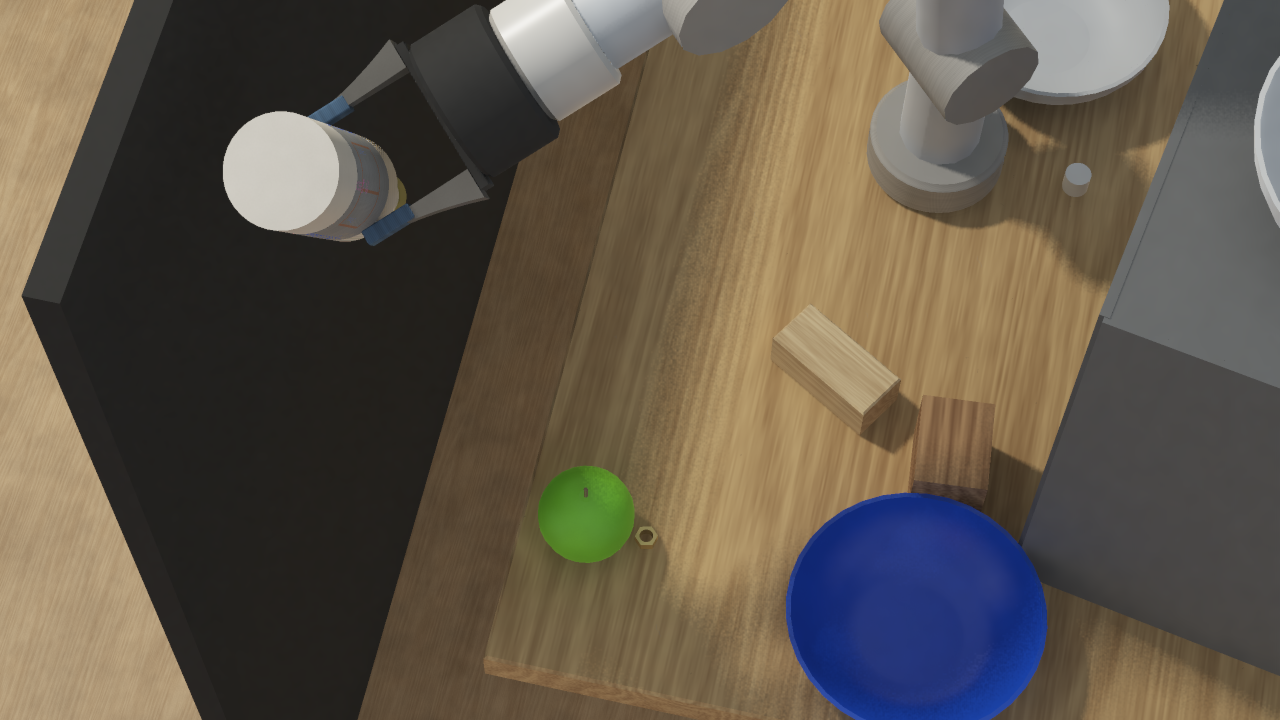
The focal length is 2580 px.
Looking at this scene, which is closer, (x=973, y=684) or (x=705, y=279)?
(x=973, y=684)

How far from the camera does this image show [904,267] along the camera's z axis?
1.756 metres

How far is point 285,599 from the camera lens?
1.942 metres

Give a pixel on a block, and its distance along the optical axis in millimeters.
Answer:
(835, 369), 1683 millimeters

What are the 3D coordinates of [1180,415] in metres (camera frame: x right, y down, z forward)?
(0.293, 0.030, 1.401)

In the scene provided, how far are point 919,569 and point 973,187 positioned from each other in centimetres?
27.4

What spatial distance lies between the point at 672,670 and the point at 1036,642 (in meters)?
0.227

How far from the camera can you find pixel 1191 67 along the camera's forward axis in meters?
1.832

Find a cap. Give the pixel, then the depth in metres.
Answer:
[1076,179], 1.770 metres

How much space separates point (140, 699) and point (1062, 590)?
1032 mm

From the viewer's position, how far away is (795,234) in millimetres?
1767

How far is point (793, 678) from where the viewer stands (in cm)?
162.0

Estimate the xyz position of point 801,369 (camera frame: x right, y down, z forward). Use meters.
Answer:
(0.106, 0.006, 1.694)

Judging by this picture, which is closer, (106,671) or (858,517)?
(858,517)

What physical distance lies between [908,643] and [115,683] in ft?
3.261

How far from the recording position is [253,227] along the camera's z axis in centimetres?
162.3

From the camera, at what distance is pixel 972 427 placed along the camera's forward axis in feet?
5.375

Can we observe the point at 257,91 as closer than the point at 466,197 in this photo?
No

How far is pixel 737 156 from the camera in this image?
179.5 cm
